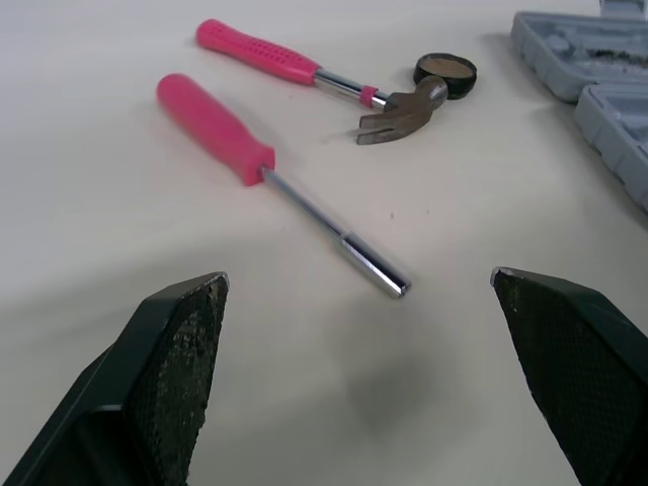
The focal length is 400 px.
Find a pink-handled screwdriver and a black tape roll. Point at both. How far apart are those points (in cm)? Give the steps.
Pink-handled screwdriver: pixel (218, 129), depth ≈ 17.5 cm
Black tape roll: pixel (446, 70), depth ≈ 24.0 cm
Difference in the image plane ≈ 13.2 cm
Depth difference = 24.0 - 17.5 = 6.5 cm
Distance = sqrt(difference in the image plane^2 + depth difference^2) = sqrt(13.2^2 + 6.5^2) = 14.7 cm
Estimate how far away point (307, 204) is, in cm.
16.3
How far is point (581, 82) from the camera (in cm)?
23.9
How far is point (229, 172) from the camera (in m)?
0.17
